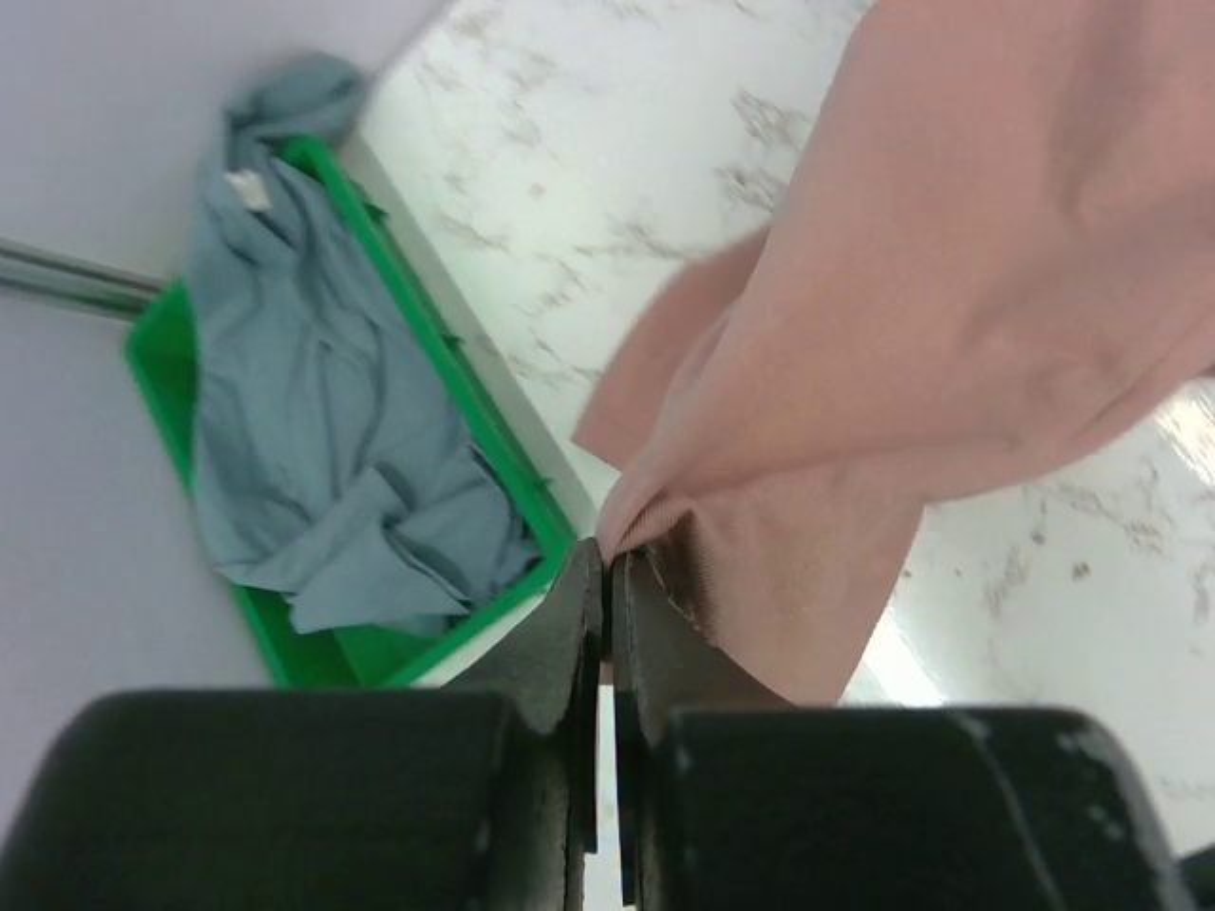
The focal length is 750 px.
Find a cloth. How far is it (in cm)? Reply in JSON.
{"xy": [348, 498], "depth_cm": 54.0}
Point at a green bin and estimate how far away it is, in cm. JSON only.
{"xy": [361, 655], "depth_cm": 55.5}
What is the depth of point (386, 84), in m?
0.579
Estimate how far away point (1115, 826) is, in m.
0.030
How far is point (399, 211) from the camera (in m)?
0.571
